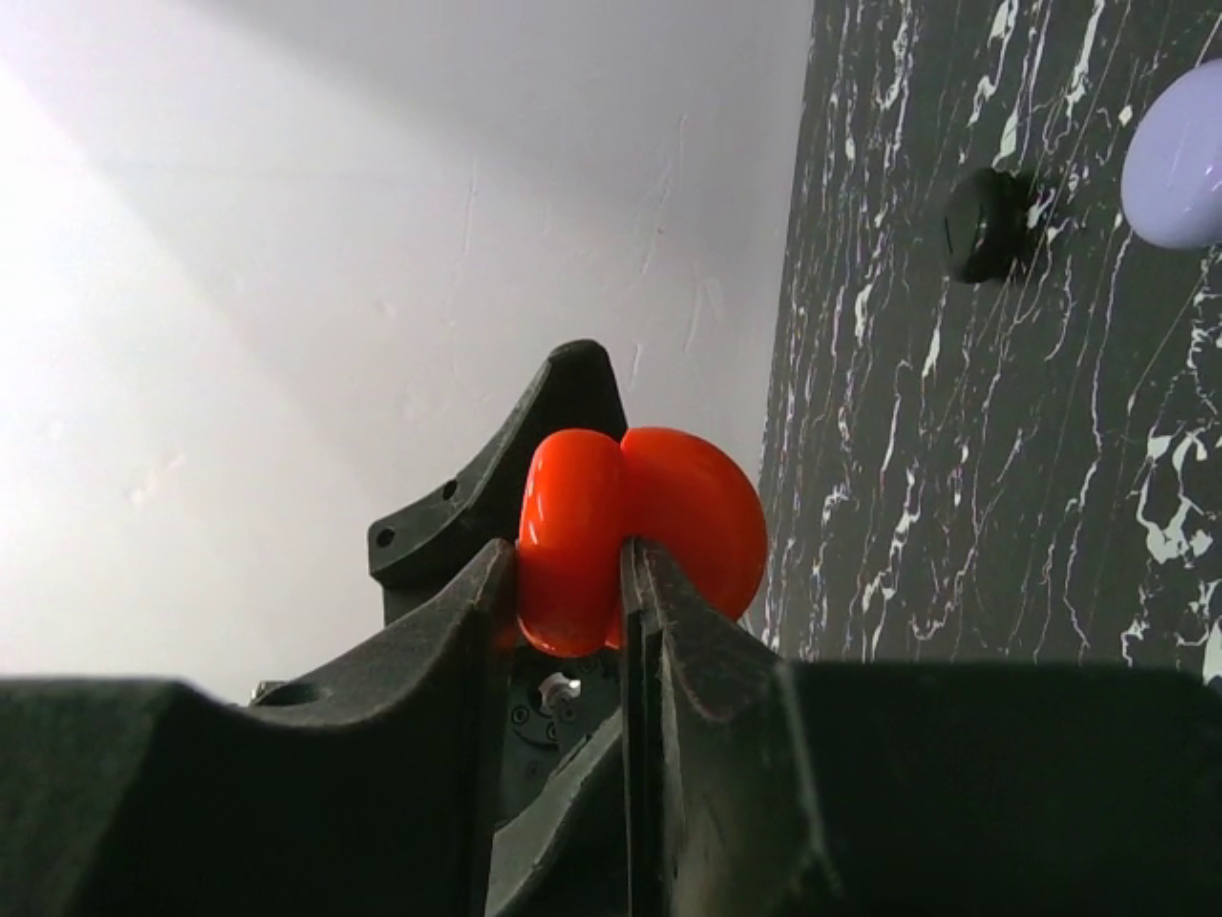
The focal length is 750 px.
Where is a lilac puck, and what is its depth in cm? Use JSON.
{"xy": [1173, 163], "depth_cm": 20.6}
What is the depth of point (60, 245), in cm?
77.4
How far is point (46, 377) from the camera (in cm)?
81.6
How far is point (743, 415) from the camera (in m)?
0.826
